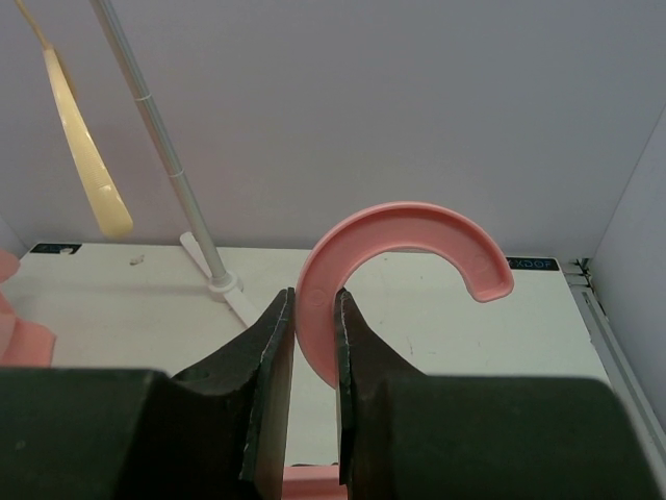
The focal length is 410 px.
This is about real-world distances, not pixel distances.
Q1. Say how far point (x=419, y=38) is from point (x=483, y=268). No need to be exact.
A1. The distance from point (x=419, y=38) to point (x=483, y=268) is 52 centimetres.

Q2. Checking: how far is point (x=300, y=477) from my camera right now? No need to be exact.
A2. From the lens, point (x=300, y=477) is about 17 centimetres away.

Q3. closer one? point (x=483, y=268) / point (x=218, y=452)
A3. Of the two, point (x=483, y=268) and point (x=218, y=452), the one nearest the camera is point (x=218, y=452).

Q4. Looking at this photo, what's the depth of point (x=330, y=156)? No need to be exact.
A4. The scene depth at point (x=330, y=156) is 69 centimetres.

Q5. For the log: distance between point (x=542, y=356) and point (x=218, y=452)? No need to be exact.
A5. The distance separating point (x=542, y=356) and point (x=218, y=452) is roughly 65 centimetres.

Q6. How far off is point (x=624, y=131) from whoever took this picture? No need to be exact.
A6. Point (x=624, y=131) appears at a camera distance of 61 centimetres.

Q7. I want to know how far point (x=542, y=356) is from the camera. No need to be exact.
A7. Seen from the camera, point (x=542, y=356) lies at a depth of 61 centimetres.

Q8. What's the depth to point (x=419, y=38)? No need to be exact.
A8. From the lens, point (x=419, y=38) is about 56 centimetres away.

